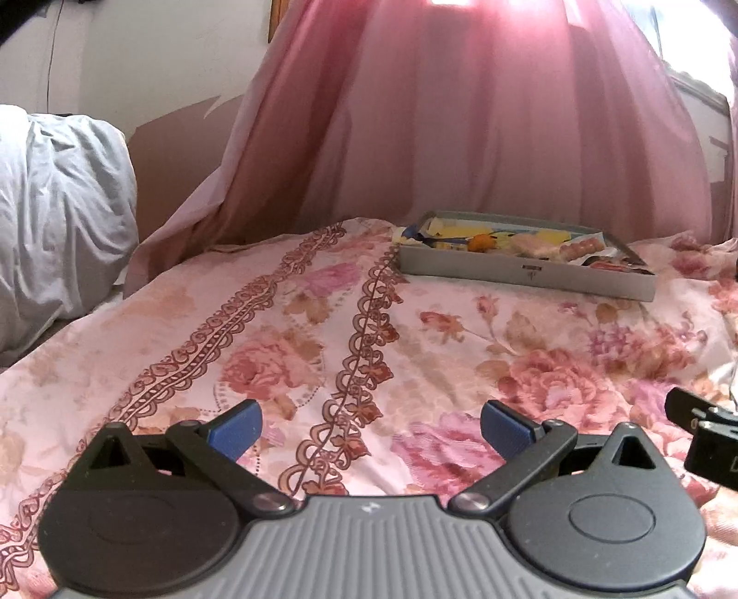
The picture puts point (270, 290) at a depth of 44 cm.
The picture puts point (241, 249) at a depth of 58 cm.
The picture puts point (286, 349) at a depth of 33 cm.
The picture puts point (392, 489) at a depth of 20 cm.
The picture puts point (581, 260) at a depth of 37 cm.
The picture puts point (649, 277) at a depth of 32 cm.
